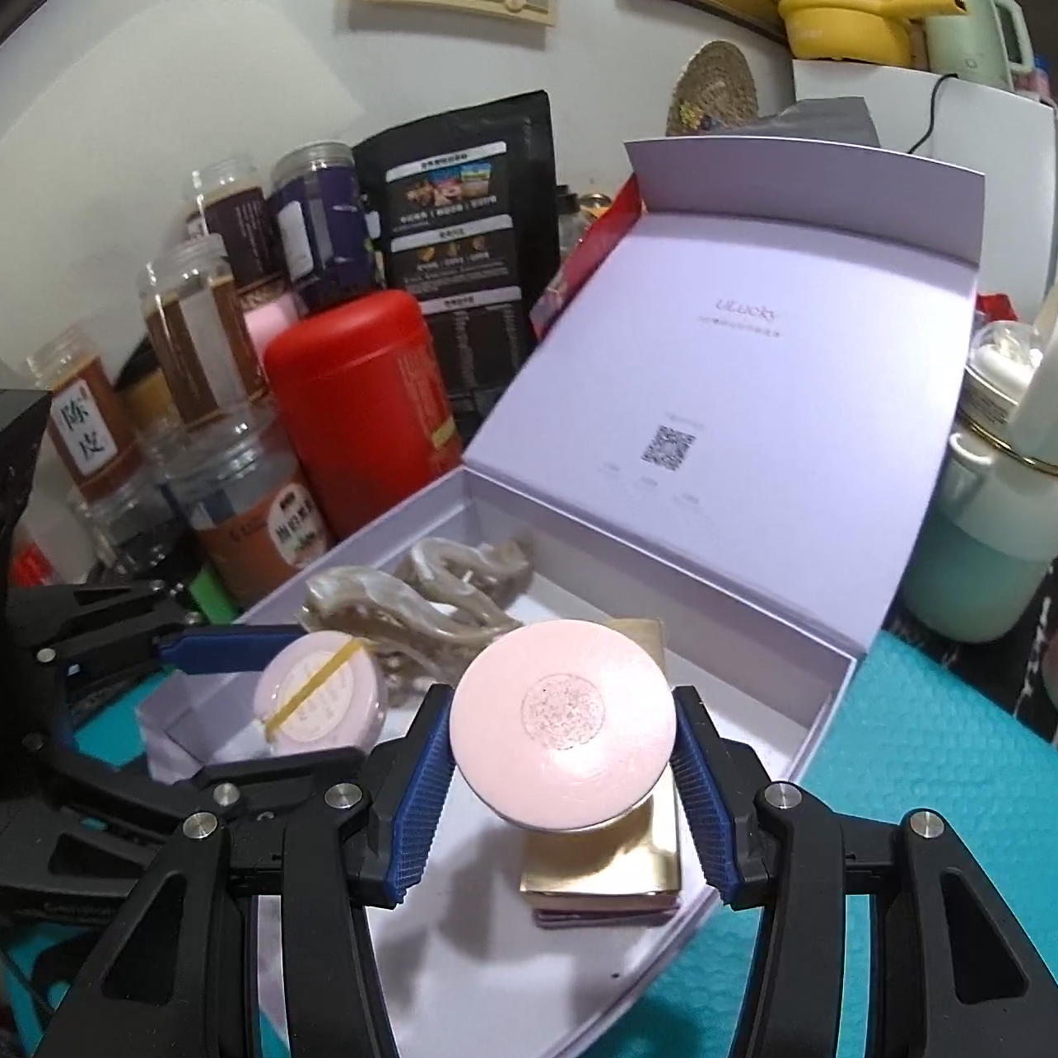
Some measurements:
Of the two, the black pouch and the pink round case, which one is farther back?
the black pouch
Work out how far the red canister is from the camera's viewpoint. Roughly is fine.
10 inches
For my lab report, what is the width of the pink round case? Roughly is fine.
2 inches
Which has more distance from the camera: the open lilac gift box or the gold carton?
the open lilac gift box
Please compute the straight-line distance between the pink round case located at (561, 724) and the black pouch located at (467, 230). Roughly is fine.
12 inches
